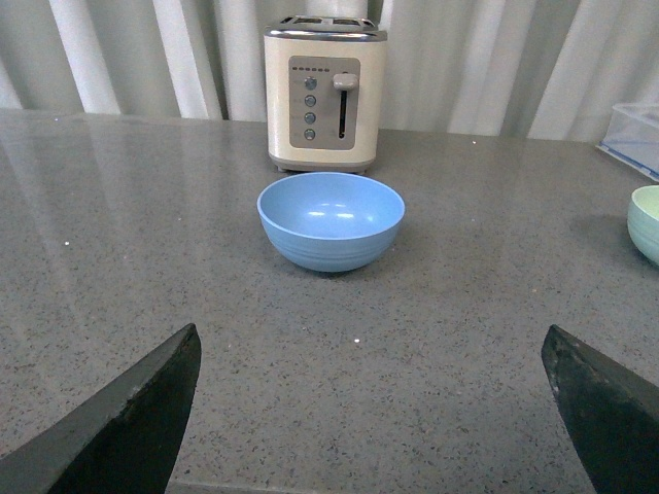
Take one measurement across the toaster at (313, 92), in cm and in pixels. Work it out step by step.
Real size ≈ 14.8 cm
Edge pixels: (267, 92), (381, 94)
Size in the image = √((381 − 267)² + (94 − 92)²) = 114 px
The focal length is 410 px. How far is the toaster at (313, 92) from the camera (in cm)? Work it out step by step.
Distance from the camera = focal length × real size / size in the image = 410 × 14.8 / 114 = 53.2 cm
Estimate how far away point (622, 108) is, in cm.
71.1
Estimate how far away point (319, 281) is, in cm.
37.5
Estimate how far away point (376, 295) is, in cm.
36.1
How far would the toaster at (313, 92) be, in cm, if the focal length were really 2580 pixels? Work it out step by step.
Distance from the camera = focal length × real size / size in the image = 2580 × 14.8 / 114 = 334.9 cm
